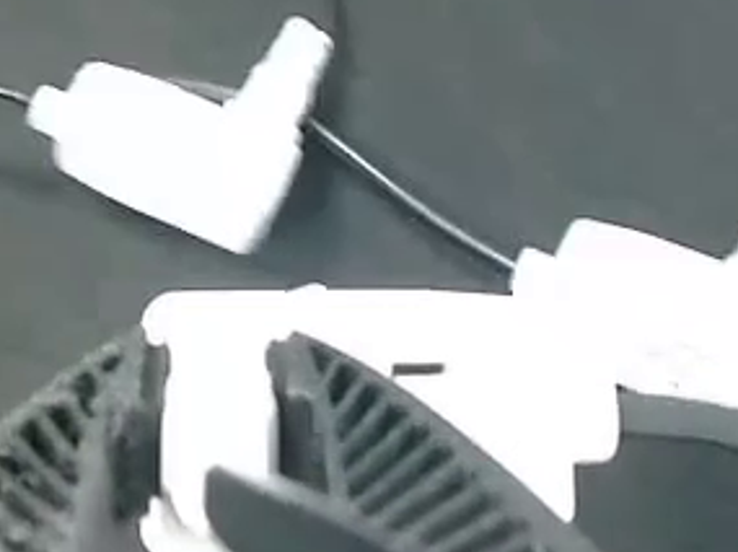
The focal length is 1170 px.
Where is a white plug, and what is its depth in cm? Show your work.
Location: (198, 164)
Edges: (96, 62), (298, 149)
Span in pixels = sqrt((298 - 96)**2 + (149 - 62)**2) = 220 px
Actual span ~ 5.1 cm
Depth = focal length * actual span / span in pixels = 1170 * 5.1 / 220 = 27.1 cm
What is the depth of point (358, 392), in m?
0.110
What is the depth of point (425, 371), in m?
0.126
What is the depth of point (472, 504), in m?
0.095
